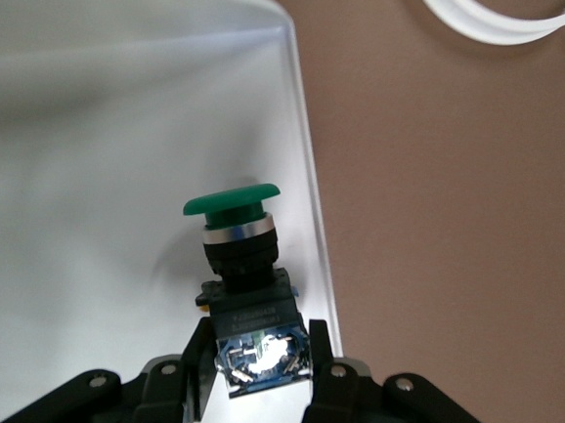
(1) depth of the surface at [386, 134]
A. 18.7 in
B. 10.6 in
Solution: B
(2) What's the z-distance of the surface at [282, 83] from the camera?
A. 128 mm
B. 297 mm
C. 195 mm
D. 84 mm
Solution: C
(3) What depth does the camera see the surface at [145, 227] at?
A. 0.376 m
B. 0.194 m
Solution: B
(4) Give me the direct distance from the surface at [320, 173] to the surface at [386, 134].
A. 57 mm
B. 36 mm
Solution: A
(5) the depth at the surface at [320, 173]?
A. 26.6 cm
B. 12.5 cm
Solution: A
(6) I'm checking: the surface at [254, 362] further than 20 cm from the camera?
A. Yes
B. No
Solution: B
